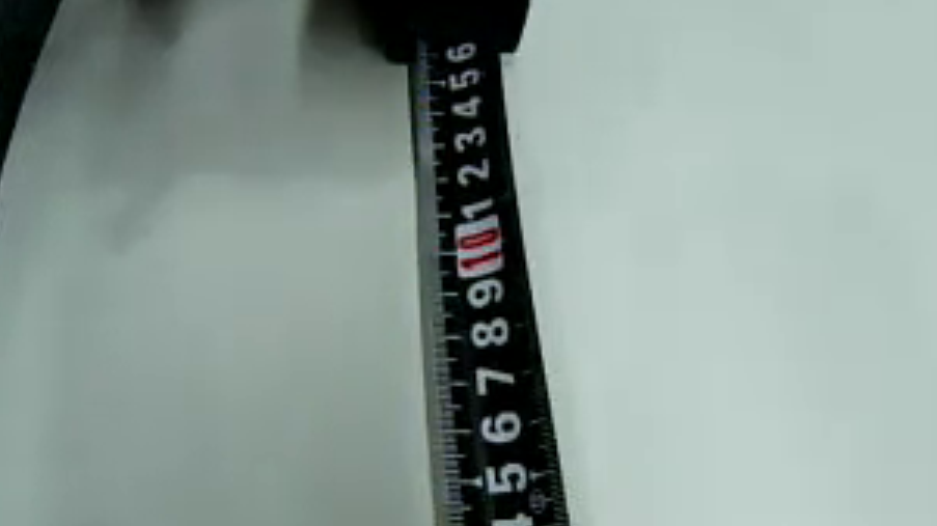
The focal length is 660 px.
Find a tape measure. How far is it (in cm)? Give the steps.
Position in the image: (502, 493)
Edge pixels: (433, 404), (547, 390)
Span in the image = sqrt((547 - 433)**2 + (404 - 390)**2) = 115 px
Actual span ~ 2.2 cm
Distance = focal length * actual span / span in the image = 660 * 2.2 / 115 = 12.6 cm
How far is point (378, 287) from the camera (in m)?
0.151
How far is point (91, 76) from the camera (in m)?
0.173
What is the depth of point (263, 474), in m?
0.138
